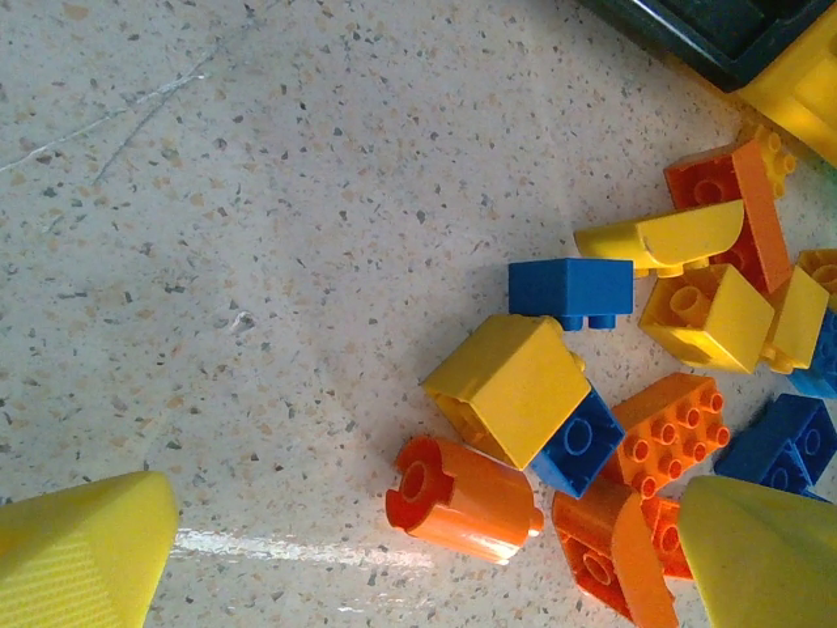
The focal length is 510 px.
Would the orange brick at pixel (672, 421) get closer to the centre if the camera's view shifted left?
No
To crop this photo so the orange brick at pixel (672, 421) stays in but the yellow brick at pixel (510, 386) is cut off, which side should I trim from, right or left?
Left
